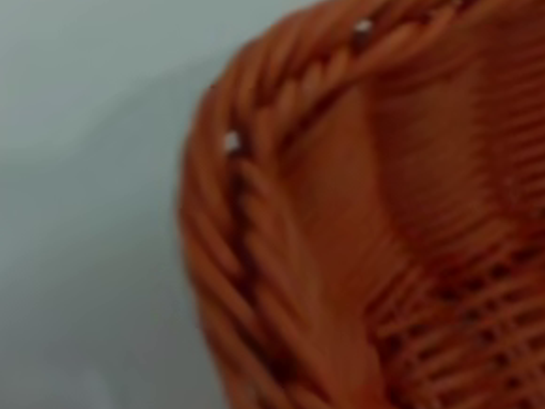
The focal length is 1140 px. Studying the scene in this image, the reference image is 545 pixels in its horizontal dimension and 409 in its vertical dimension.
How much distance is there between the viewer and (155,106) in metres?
0.30

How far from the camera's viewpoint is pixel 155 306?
11.33 inches

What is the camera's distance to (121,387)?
281 mm

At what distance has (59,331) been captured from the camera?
286 mm

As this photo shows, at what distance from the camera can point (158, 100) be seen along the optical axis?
305mm

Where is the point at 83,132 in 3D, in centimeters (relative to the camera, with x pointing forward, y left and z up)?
(30.2, 5.0, 1.9)

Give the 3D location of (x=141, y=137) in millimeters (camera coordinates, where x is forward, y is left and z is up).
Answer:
(301, 34, 18)

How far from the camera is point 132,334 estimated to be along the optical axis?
0.28 meters

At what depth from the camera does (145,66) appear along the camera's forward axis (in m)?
0.31

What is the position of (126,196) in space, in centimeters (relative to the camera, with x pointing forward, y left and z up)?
(29.7, 3.8, 0.2)

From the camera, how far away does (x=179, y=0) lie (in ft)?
1.03

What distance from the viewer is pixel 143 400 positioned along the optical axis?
0.919 feet
